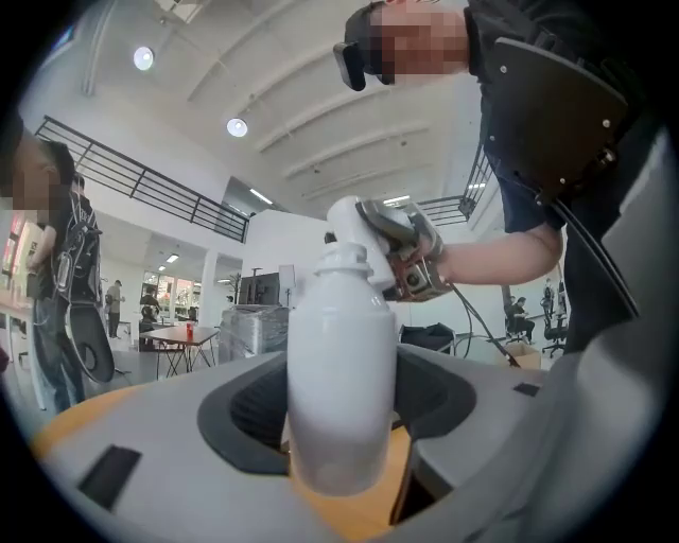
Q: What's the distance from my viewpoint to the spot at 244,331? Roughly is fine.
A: 141 cm.
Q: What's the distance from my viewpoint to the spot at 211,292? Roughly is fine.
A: 413 cm.
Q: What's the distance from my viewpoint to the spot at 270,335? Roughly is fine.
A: 146 cm.
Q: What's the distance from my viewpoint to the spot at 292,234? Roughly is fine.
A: 425 cm.
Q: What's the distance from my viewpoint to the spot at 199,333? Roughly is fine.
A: 167 cm.
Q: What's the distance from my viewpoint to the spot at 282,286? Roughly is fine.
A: 337 cm.
